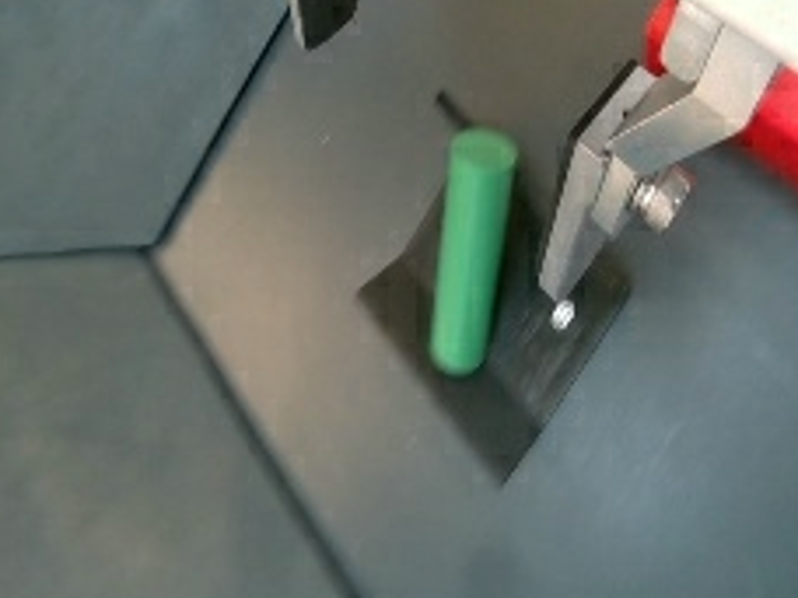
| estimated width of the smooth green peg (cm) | 3 |
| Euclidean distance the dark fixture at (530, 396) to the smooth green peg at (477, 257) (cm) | 8 |
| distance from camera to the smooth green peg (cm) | 28 |
